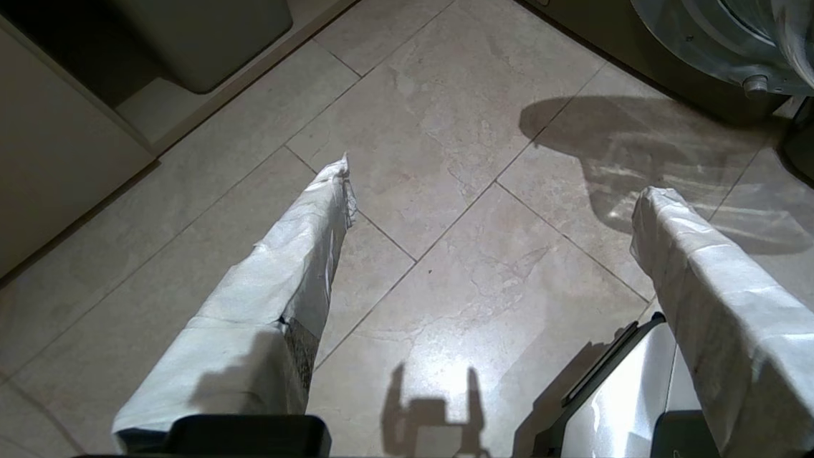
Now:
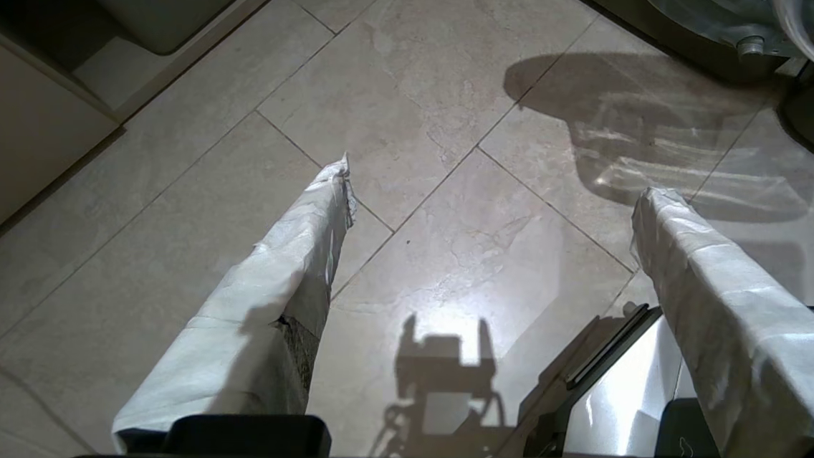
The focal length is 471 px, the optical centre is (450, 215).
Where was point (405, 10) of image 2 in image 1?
[426, 56]
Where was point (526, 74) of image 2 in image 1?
[540, 115]
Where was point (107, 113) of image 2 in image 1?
[146, 146]
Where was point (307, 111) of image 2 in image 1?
[334, 147]
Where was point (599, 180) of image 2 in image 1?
[612, 214]
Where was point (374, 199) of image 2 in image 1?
[397, 230]
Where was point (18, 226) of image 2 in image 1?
[52, 254]
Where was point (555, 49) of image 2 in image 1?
[567, 92]
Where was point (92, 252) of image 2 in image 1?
[121, 279]
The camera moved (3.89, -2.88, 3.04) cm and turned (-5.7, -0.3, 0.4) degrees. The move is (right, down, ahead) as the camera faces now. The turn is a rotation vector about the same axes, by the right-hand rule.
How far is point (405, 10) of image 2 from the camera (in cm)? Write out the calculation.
Match in image 1: (426, 56)
Lens distortion: small
Without the rotation = (426, 56) rotated by (5.7, 0.3, -0.4) degrees = (426, 2)
Disparity in x = 426 − 405 = 21 px
Pixels from centre = 426 − 450 = -24 px
Depth = (focal length × move right − pixels from centre × move ahead) / disparity = (471 × 3.89 − (-24) × 3.04) / 21 = (1832.19 − (-72.96)) / 21 = 1905.15 / 21 = 90.7 cm
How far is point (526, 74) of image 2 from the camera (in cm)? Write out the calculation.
Match in image 1: (540, 115)
Lens distortion: small
Without the rotation = (540, 115) rotated by (5.7, 0.3, -0.4) degrees = (544, 64)
Disparity in x = 544 − 526 = 18 px
Pixels from centre = 544 − 450 = 94 px
Depth = (focal length × move right − pixels from centre × move ahead) / disparity = (471 × 3.89 − 94 × 3.04) / 18 = (1832.19 − 285.76) / 18 = 1546.43 / 18 = 85.9 cm
